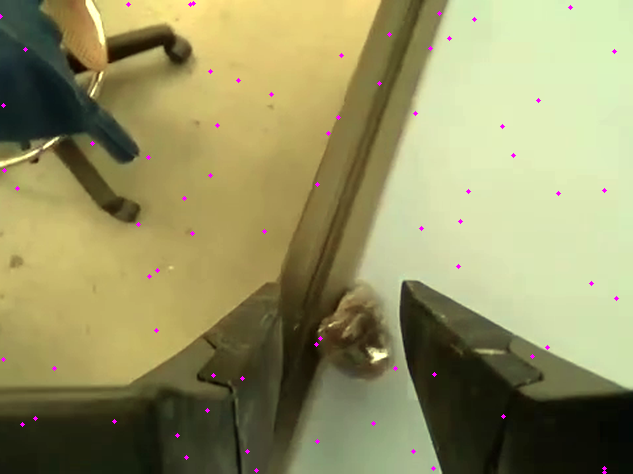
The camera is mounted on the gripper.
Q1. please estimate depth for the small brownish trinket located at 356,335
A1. Approximately 4.8 inches.

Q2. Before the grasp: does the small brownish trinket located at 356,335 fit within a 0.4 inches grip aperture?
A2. nope

